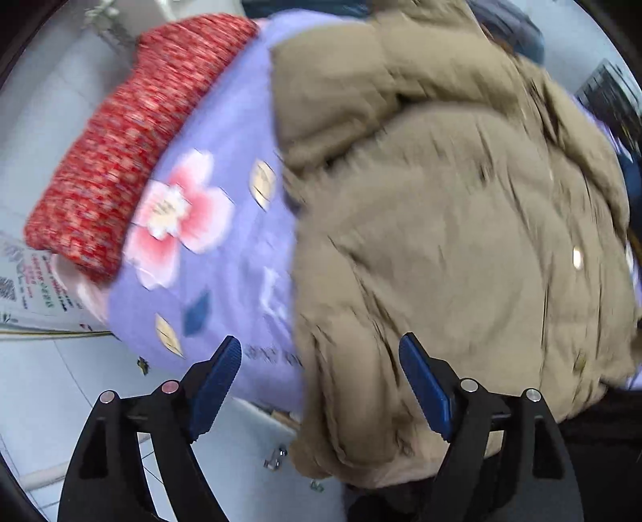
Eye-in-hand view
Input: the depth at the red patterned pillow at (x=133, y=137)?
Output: approximately 7.4 inches
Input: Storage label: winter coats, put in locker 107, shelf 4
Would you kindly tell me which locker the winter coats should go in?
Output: The winter coats should go in locker 107.
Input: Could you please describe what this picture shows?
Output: A khaki padded jacket lies on purple fabric with a floral print beside a red patterned pillow, with black and blue gripper fingers reaching in from the bottom.
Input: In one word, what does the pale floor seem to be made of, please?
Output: Tile
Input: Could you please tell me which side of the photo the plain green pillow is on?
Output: The pillow is on the left, but it is red and patterned rather than plain green.
